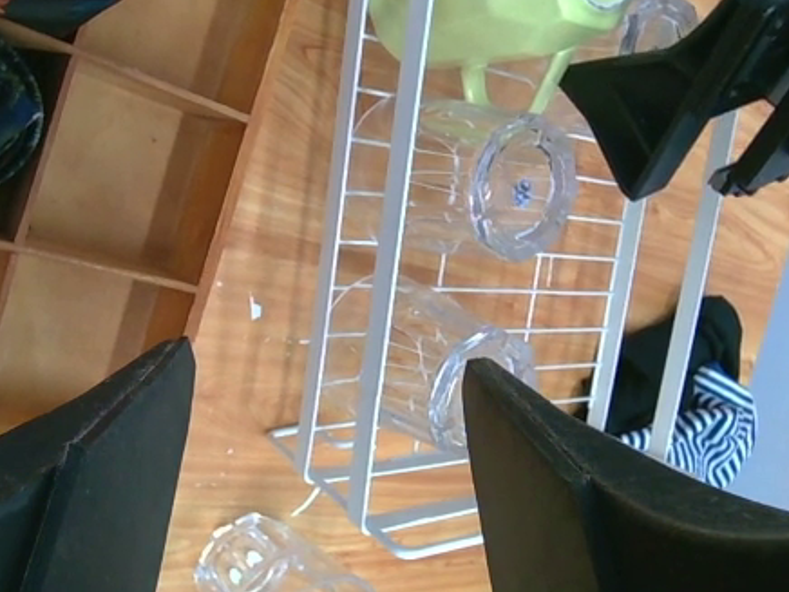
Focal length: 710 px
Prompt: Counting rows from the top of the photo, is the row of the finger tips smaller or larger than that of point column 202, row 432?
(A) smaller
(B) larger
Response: A

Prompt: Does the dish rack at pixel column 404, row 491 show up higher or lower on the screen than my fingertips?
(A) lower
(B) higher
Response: A

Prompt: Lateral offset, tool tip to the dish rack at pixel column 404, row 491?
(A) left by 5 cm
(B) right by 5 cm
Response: B

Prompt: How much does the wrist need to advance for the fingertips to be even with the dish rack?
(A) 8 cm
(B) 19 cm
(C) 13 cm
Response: C

